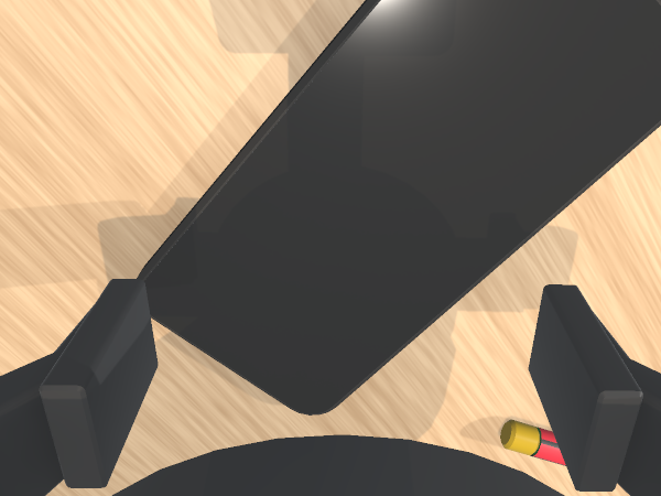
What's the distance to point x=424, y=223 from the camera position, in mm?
155 millimeters.

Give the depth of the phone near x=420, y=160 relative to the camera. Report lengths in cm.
15 centimeters.

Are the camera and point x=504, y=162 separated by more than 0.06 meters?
Yes.

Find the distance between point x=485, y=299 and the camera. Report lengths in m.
0.17 meters.

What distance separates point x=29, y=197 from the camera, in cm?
17 centimeters.

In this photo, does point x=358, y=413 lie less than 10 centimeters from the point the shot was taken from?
No.

